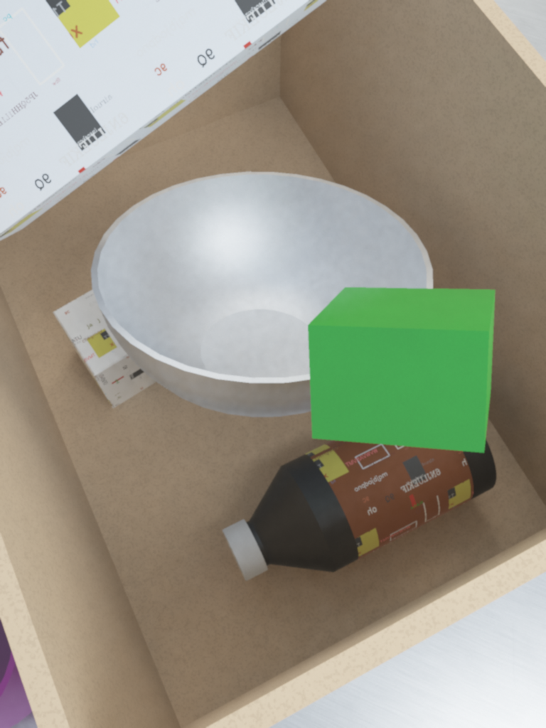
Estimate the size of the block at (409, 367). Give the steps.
True size ≈ 6.0 cm
Edges: (309, 363), (491, 371)
Size in pixels = √((491 − 309)² + (371 − 363)²) = 182 px
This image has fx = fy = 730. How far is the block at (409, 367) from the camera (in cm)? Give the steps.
Depth = focal length × true size / size in pixels = 730 × 6.0 / 182 = 24.1 cm
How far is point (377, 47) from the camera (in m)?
0.389
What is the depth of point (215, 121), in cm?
54.9
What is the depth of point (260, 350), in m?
0.399
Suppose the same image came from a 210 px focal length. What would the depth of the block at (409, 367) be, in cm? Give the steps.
Depth = focal length × true size / size in pixels = 210 × 6.0 / 182 = 6.9 cm
